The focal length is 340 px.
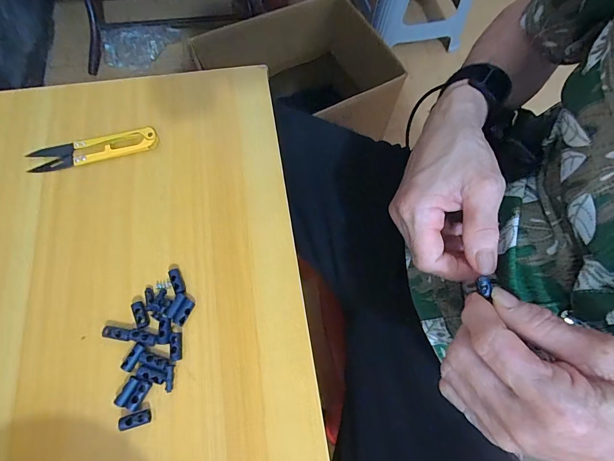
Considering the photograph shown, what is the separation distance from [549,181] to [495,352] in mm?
167

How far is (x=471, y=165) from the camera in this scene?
23.0 cm

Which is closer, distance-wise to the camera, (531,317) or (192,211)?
(531,317)

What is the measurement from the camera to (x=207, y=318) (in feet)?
0.798

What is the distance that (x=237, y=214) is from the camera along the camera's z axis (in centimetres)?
28.2

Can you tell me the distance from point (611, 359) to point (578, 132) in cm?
13.1

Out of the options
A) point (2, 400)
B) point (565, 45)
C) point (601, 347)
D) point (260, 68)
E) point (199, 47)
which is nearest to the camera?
point (601, 347)

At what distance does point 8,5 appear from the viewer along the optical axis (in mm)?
832

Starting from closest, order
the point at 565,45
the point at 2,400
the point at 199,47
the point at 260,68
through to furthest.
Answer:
the point at 2,400 → the point at 565,45 → the point at 260,68 → the point at 199,47

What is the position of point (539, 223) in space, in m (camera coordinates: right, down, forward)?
(0.178, -0.006, 0.261)

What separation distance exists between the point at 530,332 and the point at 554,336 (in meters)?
0.011

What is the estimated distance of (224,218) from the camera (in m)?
0.281

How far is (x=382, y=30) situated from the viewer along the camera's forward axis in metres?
0.948

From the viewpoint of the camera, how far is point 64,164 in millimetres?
289

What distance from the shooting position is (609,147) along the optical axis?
19.4 centimetres

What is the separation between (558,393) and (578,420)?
0.46 inches

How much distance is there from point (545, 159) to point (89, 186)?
0.371 m

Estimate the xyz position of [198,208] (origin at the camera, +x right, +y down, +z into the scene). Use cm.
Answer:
(-9.0, -1.8, 28.3)

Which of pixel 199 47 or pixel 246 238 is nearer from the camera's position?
pixel 246 238

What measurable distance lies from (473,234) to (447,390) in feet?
0.340

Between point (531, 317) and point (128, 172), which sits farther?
point (128, 172)

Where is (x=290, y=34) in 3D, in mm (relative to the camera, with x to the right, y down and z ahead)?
(-38, -434, 756)

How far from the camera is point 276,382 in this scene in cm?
23.0
